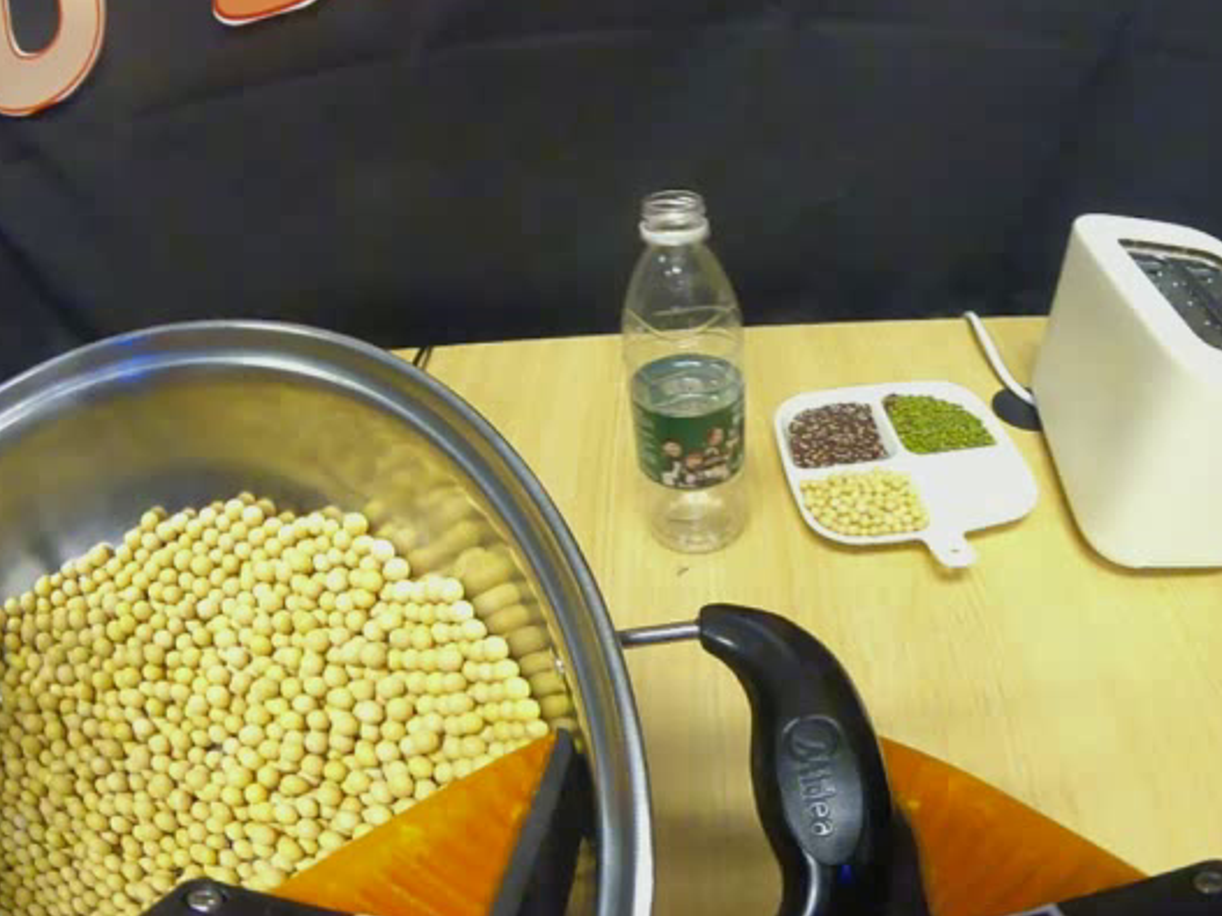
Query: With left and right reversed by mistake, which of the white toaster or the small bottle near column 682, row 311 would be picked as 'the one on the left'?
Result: the white toaster
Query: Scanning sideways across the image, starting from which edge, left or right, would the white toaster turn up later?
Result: left
